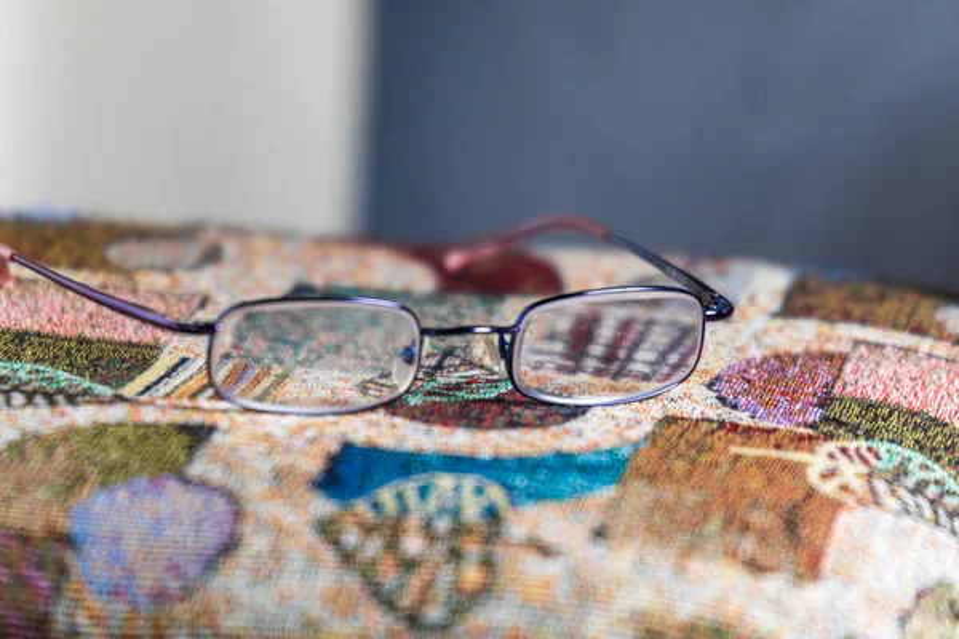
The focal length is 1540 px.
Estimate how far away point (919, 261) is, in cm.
57.4
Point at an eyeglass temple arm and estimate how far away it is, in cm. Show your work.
Position in the image: (600, 232)
Edges: (449, 251), (731, 302)
Size in the image = √((731 - 449)² + (302 - 251)²) = 287 px
Actual size ≈ 8.2 cm
Depth = focal length × actual size / size in the image = 1540 × 8.2 / 287 = 44.0 cm
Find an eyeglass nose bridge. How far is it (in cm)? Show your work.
Position in the image: (488, 342)
Edges: (424, 328), (510, 350)
Size in the image = √((510 - 424)² + (350 - 328)²) = 89 px
Actual size ≈ 2.0 cm
Depth = focal length × actual size / size in the image = 1540 × 2.0 / 89 = 34.6 cm
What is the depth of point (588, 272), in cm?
43.6
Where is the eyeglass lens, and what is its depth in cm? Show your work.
Position in the image: (315, 355)
Edges: (210, 357), (417, 353)
Size in the image = √((417 - 210)² + (357 - 353)²) = 207 px
Actual size ≈ 4.6 cm
Depth = focal length × actual size / size in the image = 1540 × 4.6 / 207 = 34.2 cm
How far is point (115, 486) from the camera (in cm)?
29.5
